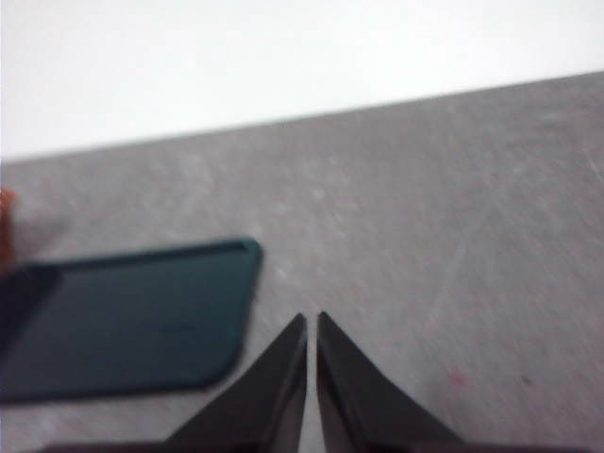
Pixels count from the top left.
Prompt: Distance from the jaw tips to the dark rounded slab near (123,315) along the approach axis?
Response: Approx. 19.3 cm.

Prompt: Lateral shift needed to align the end effector with the dark rounded slab near (123,315)?
Response: Left: 15.2 cm.

